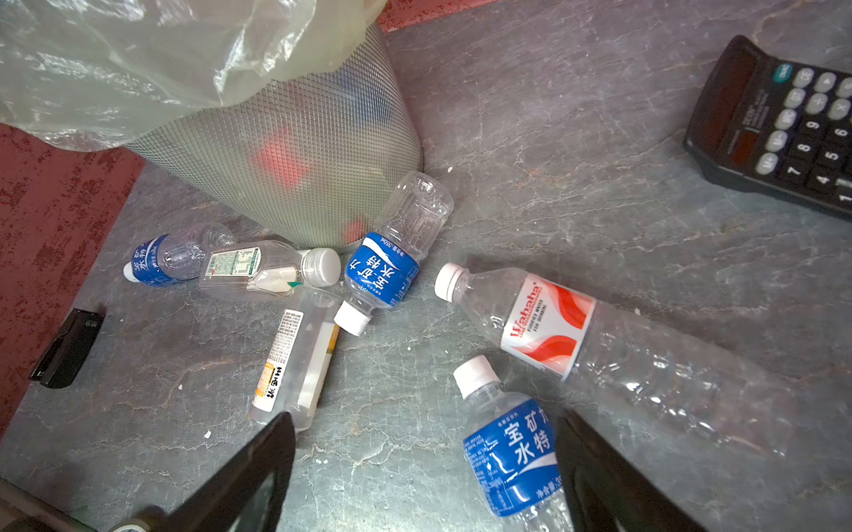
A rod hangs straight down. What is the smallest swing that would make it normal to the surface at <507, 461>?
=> 8°
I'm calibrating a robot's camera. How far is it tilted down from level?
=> 62°
